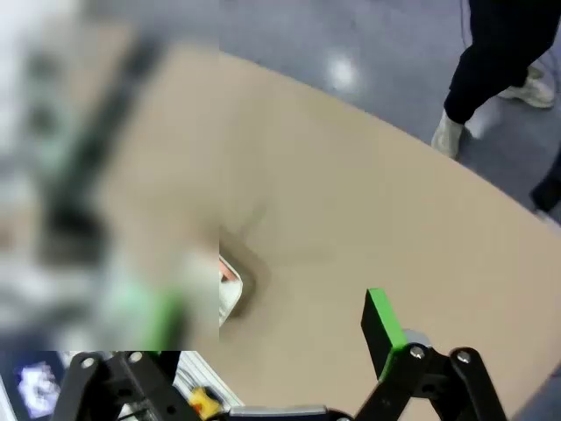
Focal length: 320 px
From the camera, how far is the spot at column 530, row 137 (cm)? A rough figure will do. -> 99cm.
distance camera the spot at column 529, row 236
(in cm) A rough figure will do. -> 37cm.
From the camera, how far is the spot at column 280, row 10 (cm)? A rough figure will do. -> 177cm.
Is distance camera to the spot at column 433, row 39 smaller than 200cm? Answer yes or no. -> Yes.
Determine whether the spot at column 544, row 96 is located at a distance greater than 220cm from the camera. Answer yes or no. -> No.
